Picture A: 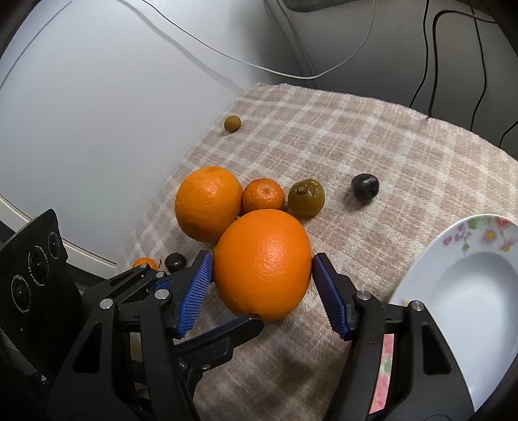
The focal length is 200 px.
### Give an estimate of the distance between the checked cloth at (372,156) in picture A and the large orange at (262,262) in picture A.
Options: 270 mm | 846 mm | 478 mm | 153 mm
153 mm

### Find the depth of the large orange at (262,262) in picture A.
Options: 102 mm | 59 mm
102 mm

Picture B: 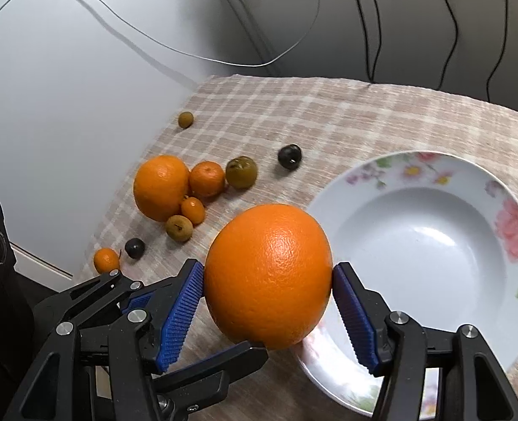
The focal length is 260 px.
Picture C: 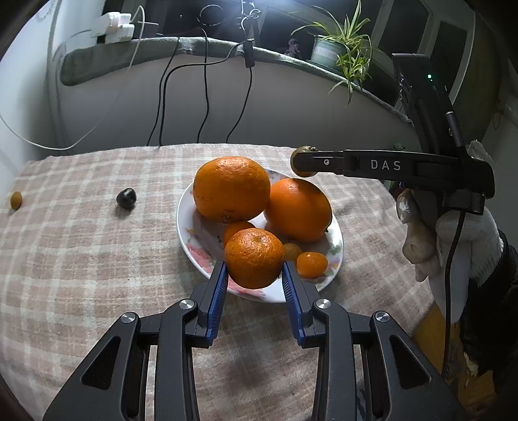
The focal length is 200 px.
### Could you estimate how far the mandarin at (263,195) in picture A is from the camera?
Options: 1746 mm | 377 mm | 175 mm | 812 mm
175 mm

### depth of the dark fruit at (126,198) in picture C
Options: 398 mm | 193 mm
193 mm

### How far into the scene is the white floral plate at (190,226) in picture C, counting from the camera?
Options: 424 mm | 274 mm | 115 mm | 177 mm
177 mm

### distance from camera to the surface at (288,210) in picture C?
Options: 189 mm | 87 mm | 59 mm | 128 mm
189 mm

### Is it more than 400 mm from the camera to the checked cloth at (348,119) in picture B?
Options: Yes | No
No

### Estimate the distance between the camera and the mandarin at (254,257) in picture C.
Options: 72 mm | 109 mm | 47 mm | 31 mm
109 mm

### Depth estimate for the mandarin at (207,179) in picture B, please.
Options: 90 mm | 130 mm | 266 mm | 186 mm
266 mm

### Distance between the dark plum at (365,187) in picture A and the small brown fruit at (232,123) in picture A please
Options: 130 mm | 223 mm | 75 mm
223 mm

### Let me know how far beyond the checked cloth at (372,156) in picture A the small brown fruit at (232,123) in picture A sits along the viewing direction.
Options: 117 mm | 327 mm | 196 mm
117 mm

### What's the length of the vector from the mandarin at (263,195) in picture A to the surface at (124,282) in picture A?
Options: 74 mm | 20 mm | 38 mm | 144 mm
144 mm

